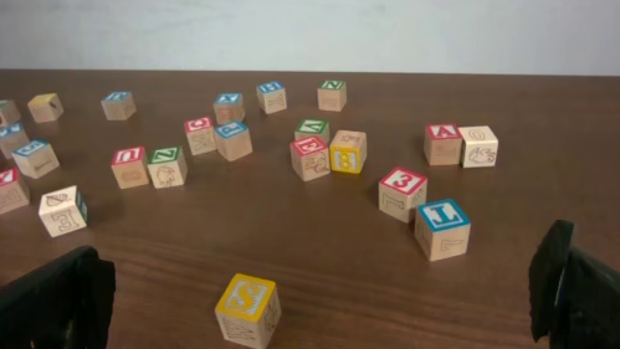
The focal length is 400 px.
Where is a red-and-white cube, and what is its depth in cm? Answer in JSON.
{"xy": [403, 185], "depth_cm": 33.6}
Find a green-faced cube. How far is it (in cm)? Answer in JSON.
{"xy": [165, 163], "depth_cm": 40.5}
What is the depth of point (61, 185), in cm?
44.0
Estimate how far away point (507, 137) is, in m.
0.437
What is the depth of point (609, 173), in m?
0.371
